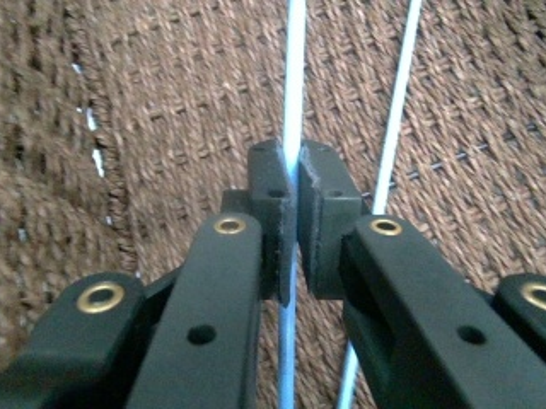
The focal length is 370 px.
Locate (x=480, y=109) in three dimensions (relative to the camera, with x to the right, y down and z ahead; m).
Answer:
(0.100, -0.046, 0.180)

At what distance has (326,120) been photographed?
17.9 centimetres

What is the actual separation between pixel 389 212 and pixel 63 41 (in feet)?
0.589

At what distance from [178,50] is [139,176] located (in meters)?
0.070

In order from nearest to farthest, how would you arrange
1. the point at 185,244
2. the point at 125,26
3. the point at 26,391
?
the point at 26,391, the point at 185,244, the point at 125,26

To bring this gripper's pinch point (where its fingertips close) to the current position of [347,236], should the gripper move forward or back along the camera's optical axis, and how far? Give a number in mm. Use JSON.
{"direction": "back", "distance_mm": 22}

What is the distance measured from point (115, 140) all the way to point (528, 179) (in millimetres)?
195

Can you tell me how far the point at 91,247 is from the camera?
142 mm

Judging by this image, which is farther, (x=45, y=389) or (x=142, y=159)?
(x=142, y=159)

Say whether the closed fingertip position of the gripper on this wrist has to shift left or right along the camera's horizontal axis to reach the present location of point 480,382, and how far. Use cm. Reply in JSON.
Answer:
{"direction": "right", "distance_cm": 2.4}

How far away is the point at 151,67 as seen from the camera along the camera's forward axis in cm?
18.7

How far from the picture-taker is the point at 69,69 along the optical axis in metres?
0.174

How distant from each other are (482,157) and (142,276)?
166 millimetres

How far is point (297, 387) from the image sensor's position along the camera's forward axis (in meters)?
0.155

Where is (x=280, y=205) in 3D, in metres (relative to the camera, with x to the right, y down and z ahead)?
(0.002, 0.000, 0.086)

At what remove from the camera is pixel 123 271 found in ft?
0.538

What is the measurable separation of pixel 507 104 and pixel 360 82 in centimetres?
7.1

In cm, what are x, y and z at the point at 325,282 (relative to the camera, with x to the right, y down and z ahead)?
(1.2, 1.9, 9.0)

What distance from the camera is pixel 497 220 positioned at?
16.8cm

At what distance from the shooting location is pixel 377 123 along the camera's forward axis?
0.179 m

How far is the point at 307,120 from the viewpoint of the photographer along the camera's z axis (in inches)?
7.10

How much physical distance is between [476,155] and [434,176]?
0.023 meters

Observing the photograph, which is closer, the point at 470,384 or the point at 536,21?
the point at 470,384

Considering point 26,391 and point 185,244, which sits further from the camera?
point 185,244

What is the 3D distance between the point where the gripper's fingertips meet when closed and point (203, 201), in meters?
0.074

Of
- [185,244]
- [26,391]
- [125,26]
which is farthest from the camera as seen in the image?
[125,26]

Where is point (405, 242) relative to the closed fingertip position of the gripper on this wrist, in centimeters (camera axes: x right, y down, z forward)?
(2.4, 1.2, -3.4)
